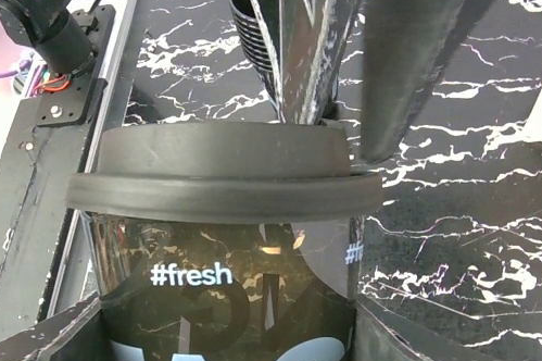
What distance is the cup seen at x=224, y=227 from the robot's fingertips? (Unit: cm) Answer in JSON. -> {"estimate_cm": 6.3}
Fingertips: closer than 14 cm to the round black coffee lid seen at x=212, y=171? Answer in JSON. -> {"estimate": true}
